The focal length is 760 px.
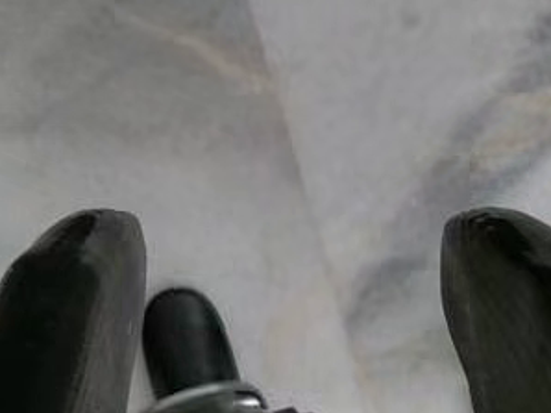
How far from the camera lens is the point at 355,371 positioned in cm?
64.0

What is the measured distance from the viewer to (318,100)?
2.113ft

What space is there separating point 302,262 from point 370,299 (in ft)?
0.216

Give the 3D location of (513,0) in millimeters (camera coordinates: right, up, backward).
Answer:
(208, 181, -666)

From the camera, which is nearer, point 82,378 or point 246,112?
point 82,378

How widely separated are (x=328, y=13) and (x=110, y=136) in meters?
0.214

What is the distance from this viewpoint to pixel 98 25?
626 mm

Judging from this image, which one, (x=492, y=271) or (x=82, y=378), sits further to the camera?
(x=492, y=271)

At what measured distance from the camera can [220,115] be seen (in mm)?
635

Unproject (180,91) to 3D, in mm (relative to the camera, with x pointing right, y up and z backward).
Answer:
(-81, 97, -632)

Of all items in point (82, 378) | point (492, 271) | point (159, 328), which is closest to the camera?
point (82, 378)

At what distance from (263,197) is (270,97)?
0.280 feet

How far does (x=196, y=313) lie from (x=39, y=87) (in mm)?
229

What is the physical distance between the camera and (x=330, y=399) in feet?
2.088

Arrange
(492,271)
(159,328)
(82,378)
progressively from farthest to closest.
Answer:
(159,328) > (492,271) > (82,378)

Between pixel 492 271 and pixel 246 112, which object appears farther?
pixel 246 112

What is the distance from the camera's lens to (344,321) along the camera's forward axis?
0.641 m

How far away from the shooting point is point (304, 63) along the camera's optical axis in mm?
643

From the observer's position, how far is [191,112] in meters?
0.632

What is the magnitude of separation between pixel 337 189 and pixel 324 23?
0.471 feet

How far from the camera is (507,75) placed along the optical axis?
0.664 metres

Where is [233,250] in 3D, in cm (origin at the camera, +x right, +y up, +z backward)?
(-3.6, -3.7, -63.3)

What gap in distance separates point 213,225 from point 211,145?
0.220ft
